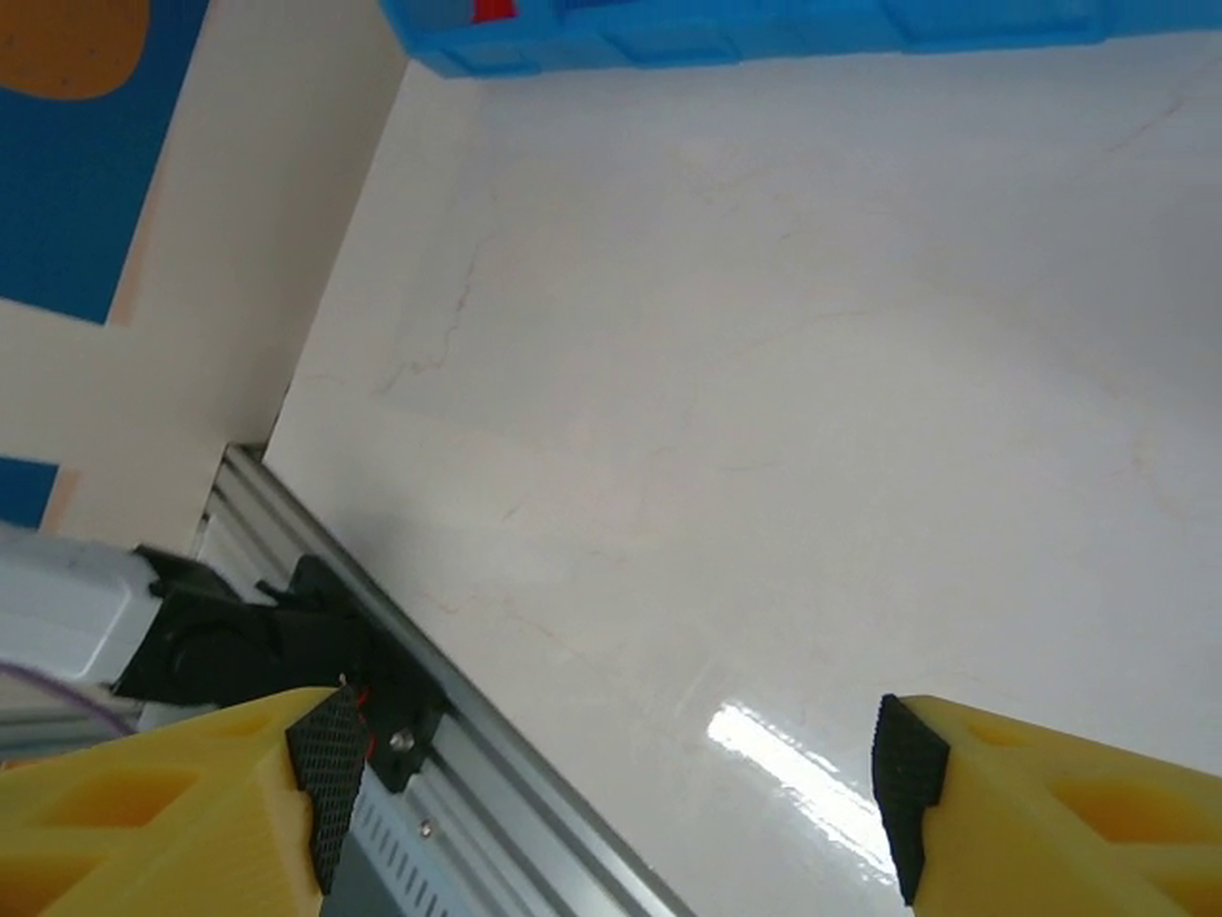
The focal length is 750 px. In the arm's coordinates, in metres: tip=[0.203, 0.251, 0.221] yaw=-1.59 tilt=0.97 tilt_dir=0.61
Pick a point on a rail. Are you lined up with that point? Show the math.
Rail: at (455, 690)
Where the gripper would land if lowered straight down: (1022, 686)
Error right in the picture ≈ -0.301 m
Error up in the picture ≈ -0.011 m
Picture right, in the arm's axes = (cos(yaw), sin(yaw)) = (cos(-1.59), sin(-1.59)) = (-0.019, -1.000)
Picture up, in the arm's axes = (-sin(yaw), cos(yaw)) = (1.000, -0.019)
Move = error right · picture right + error up · picture up = -0.301 · (-0.019, -1.000) + (-0.011) · (1.000, -0.019) = (-0.005, 0.301) m
Goal = tip + move = (0.203, 0.251) + (-0.005, 0.301) = (0.198, 0.552) m
Length of the move = √((-0.005)² + 0.301²) = 0.301 m
Lined up (within 0.02 m)? 0.301 ≥ 0.02, so no
